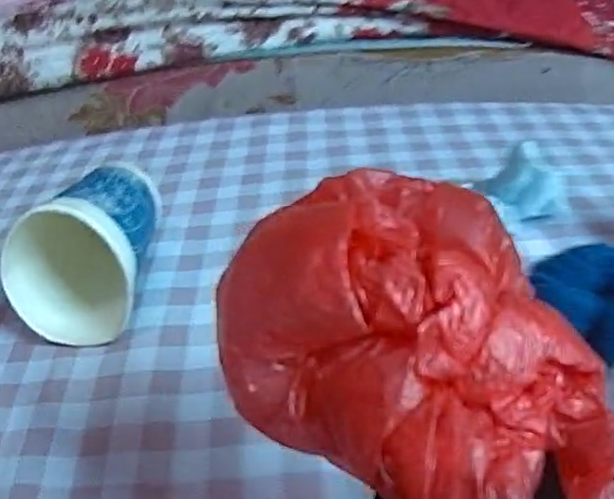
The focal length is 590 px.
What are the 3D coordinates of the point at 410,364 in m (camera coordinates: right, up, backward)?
(0.017, -0.019, -0.094)

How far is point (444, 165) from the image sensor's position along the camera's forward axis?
0.378 metres

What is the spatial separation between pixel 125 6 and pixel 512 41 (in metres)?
0.375

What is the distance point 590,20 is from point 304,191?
14.35 inches

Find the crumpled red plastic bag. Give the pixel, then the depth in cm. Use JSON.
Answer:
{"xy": [418, 347], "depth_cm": 9.5}

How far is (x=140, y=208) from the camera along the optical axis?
0.952ft

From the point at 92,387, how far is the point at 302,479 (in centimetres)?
10.9

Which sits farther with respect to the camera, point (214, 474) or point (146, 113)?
point (146, 113)

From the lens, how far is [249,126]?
455 millimetres

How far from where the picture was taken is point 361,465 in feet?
0.308

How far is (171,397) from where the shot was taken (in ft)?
0.772

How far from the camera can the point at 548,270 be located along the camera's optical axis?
0.218 metres

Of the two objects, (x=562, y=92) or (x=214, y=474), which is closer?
(x=214, y=474)

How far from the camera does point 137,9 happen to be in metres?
0.514

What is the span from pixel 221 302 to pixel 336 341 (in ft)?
0.082

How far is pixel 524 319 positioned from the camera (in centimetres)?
10.4

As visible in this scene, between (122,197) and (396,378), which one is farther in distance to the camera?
(122,197)

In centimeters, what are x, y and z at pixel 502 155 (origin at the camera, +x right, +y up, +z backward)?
(13.3, 6.8, -38.6)
